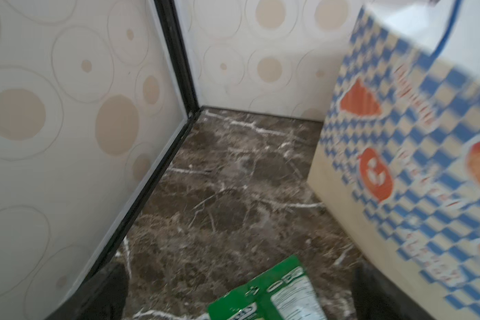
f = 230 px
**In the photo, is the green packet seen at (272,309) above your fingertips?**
no

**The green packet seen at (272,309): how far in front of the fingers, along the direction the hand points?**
3.8 in

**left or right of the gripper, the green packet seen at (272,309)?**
right

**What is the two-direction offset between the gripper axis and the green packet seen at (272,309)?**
1.5 in to the right, 7.6 in down

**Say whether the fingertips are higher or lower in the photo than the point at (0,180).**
lower

